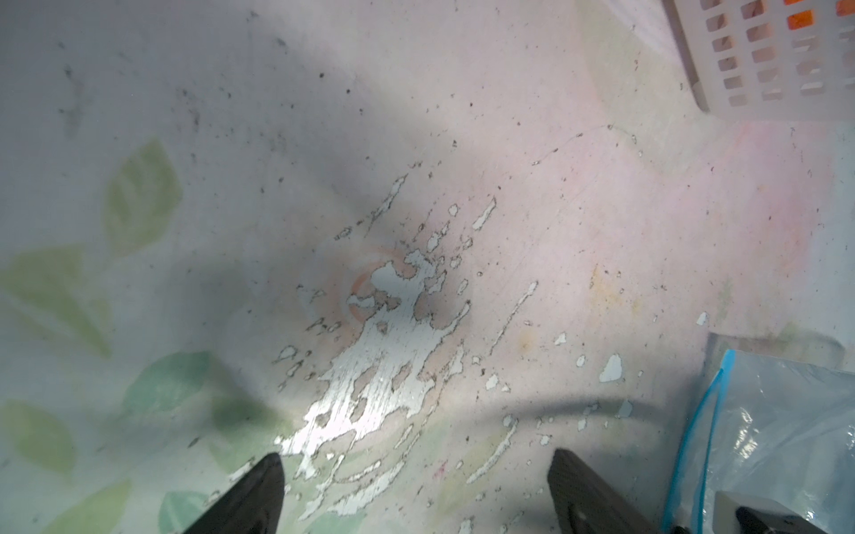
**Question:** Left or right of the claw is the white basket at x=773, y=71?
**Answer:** Right.

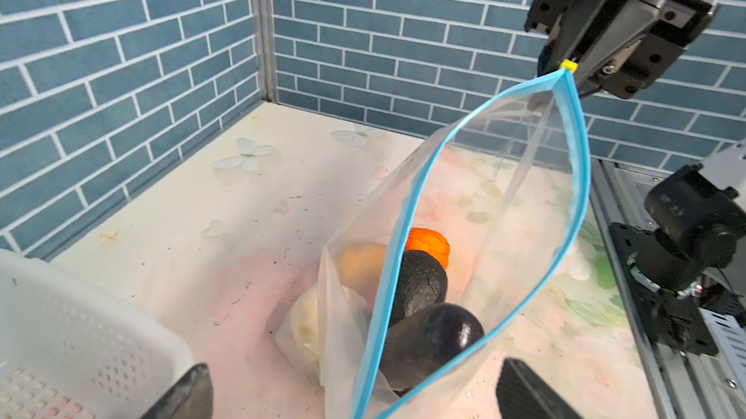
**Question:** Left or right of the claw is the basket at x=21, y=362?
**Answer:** Left.

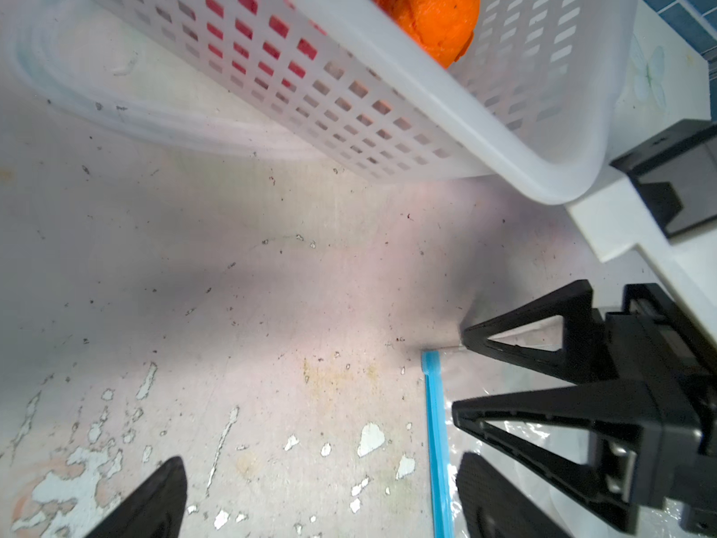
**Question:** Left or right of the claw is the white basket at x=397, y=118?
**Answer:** Right.

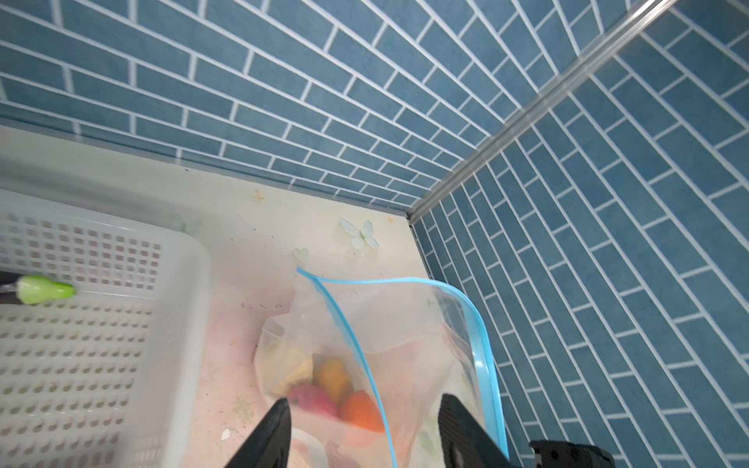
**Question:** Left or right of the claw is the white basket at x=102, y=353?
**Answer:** Left.

